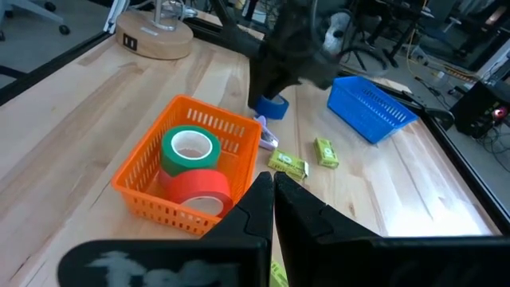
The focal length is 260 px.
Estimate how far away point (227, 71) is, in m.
0.52
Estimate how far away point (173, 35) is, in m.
0.49
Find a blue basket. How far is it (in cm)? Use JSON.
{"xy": [374, 114], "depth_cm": 46.2}
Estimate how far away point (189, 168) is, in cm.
24.8
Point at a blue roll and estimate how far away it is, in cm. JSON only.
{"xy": [272, 108], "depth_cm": 40.3}
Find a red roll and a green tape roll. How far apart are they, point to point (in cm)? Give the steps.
Red roll: pixel (199, 190), depth ~ 22.1 cm
Green tape roll: pixel (190, 144), depth ~ 27.6 cm
Difference across the image ~ 4.4 cm
Depth difference = 27.6 - 22.1 = 5.5 cm
Distance = sqrt(difference across the image**2 + depth difference**2) = sqrt(4.4**2 + 5.5**2) = 7.0 cm
